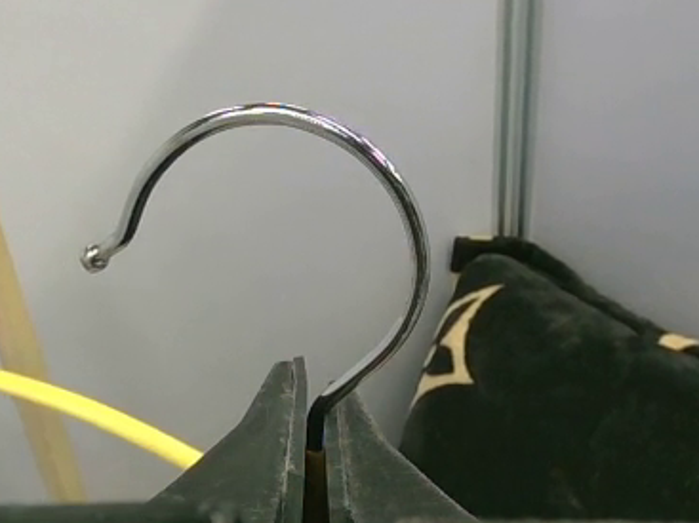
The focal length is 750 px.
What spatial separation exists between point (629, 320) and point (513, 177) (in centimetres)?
19.5

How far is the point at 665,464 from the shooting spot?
50.9 centimetres

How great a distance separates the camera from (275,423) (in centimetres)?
11.0

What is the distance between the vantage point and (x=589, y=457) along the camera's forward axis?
1.779 feet

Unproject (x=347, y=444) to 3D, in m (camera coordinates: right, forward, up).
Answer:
(0.000, 0.101, -0.025)

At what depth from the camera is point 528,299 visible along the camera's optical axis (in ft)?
2.261

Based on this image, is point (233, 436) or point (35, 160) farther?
point (35, 160)

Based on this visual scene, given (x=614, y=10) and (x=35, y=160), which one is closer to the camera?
(x=35, y=160)

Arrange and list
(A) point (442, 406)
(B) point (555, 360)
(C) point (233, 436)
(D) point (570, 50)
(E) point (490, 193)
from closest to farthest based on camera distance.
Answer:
(C) point (233, 436)
(B) point (555, 360)
(A) point (442, 406)
(D) point (570, 50)
(E) point (490, 193)

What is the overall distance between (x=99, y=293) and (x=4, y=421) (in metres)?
0.123

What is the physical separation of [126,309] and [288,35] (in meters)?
0.259

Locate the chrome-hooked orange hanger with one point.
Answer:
(273, 111)

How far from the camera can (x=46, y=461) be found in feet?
1.306

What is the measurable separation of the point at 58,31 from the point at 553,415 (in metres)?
0.459

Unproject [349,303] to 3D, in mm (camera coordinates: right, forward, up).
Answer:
(-1, 741, -42)

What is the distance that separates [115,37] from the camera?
53.5cm

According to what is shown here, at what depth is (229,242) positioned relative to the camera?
2.092 feet

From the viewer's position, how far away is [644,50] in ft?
2.139
